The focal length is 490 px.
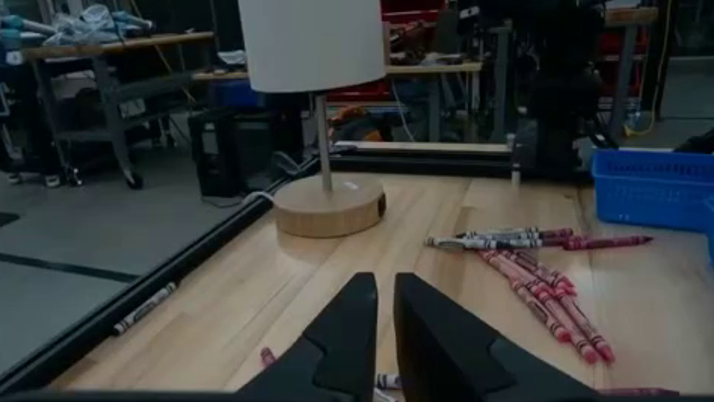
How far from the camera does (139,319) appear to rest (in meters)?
0.428

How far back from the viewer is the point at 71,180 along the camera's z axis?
360.5cm

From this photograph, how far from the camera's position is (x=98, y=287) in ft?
7.123

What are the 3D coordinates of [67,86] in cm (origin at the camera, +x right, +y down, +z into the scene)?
(-217.7, -85.5, 360.9)

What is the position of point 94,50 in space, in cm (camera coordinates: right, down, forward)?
(-172.4, -98.5, 316.5)

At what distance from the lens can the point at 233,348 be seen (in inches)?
15.08

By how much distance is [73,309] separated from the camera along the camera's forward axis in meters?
2.016

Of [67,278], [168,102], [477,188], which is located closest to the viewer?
[477,188]

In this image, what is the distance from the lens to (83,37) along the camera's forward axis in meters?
3.235

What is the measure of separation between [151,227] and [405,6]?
9.157 feet

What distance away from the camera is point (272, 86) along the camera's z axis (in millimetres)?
517

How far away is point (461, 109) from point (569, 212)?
3.212m

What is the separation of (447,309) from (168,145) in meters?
4.750

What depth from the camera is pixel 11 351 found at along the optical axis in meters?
1.754

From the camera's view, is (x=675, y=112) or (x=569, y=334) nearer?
(x=569, y=334)

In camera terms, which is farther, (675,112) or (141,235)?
(675,112)

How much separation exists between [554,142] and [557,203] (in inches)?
4.06

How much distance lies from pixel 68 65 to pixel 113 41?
48.6cm

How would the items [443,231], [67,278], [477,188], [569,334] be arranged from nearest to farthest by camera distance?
[569,334] → [443,231] → [477,188] → [67,278]

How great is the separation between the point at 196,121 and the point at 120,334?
2.941m

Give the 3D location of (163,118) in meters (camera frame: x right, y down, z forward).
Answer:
(-1.606, -0.682, 4.027)

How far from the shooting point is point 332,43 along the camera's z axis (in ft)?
1.637

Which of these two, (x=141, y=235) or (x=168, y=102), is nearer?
(x=141, y=235)
